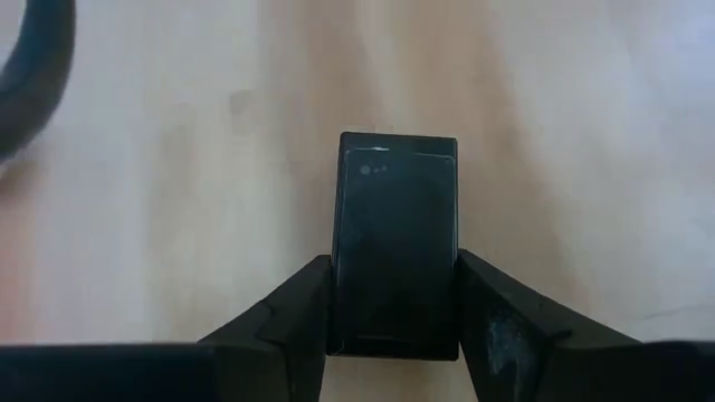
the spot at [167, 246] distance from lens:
12cm
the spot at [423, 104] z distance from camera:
12cm
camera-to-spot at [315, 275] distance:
9cm
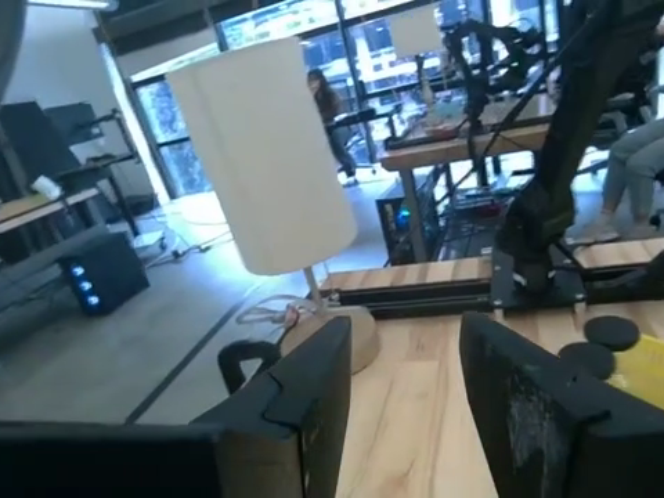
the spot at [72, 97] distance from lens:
439cm
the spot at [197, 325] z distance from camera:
289cm
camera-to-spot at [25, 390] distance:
271cm
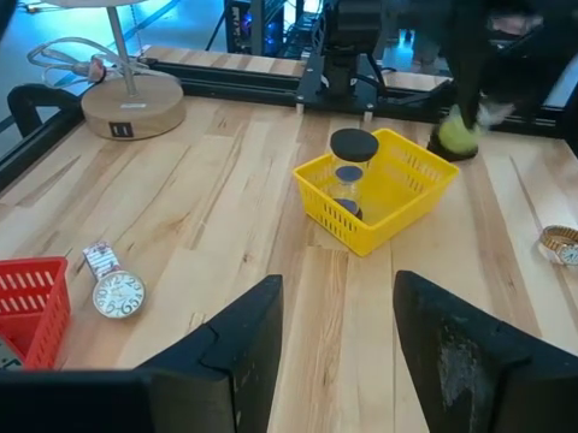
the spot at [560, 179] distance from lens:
50cm
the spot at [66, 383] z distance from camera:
4cm
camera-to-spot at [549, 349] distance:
6cm
